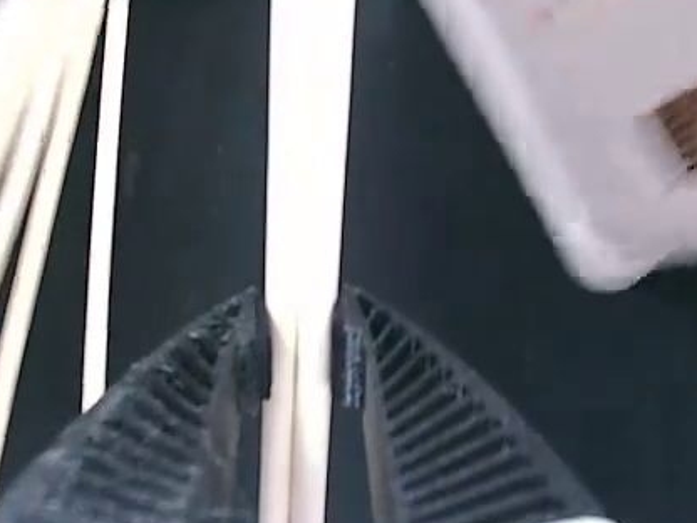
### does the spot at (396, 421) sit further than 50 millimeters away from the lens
yes

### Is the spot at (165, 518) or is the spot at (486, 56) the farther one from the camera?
the spot at (486, 56)

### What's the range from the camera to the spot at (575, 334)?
~248 millimeters

